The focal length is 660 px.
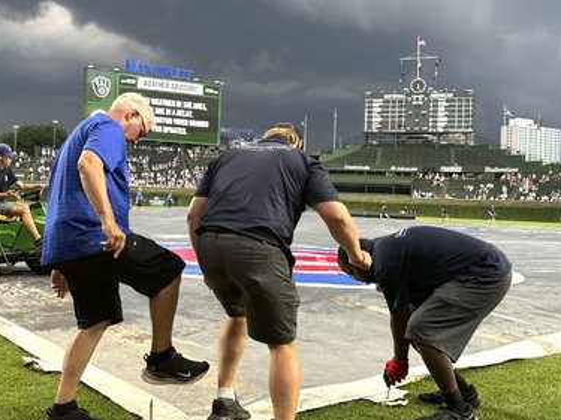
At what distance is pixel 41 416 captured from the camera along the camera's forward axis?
11.9 feet

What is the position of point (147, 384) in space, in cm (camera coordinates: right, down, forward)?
(-88, 115, 430)

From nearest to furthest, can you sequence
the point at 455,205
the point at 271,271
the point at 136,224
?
the point at 271,271 → the point at 136,224 → the point at 455,205

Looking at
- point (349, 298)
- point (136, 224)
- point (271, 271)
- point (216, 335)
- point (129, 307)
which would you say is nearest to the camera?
point (271, 271)

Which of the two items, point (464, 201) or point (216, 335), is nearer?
point (216, 335)

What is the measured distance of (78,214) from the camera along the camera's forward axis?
336cm

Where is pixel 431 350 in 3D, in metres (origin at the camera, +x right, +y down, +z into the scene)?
(0.85, 0.80, 3.92)

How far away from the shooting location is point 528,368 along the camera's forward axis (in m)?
5.30

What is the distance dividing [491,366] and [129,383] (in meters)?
2.77

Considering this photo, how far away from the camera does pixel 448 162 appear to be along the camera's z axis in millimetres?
82136

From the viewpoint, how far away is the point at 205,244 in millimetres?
3322

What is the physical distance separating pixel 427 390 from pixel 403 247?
1.22 metres

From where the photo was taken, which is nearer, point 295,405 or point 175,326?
point 295,405

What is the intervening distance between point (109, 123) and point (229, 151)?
2.17ft

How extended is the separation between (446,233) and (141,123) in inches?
77.5

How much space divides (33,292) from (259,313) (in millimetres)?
5155

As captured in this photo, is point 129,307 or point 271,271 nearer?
point 271,271

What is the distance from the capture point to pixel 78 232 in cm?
334

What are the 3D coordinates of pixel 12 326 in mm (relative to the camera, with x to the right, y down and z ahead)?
(-2302, 1009, 5491)

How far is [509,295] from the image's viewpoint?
885cm

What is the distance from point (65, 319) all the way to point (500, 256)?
395cm

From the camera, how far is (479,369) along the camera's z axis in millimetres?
5195

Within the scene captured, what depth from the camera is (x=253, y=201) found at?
3.28 metres
